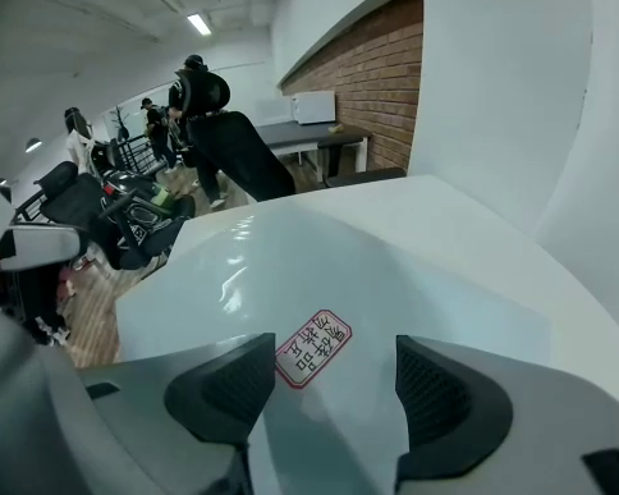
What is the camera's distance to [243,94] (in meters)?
3.73

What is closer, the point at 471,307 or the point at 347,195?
the point at 471,307

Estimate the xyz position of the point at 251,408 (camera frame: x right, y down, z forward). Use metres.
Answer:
(-0.028, 0.073, 0.074)

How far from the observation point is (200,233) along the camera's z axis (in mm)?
324

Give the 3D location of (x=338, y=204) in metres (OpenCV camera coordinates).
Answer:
(0.053, -0.082, 0.351)

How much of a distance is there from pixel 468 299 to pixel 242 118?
1.05 metres

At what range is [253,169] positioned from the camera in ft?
2.33

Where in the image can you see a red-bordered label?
[311, 348]

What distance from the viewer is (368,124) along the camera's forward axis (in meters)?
1.01

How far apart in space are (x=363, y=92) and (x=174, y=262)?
1.28m

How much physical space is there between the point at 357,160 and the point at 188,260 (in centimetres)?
118.7

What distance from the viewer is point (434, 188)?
0.38 meters

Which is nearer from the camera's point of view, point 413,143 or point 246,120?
point 413,143

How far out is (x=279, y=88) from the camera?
3.81 m

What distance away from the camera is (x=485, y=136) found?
25.7 centimetres

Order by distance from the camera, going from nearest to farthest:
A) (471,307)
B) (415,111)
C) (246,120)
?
(471,307)
(415,111)
(246,120)

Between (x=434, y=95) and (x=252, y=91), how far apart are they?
502.3 centimetres

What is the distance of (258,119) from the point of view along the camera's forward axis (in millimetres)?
1641
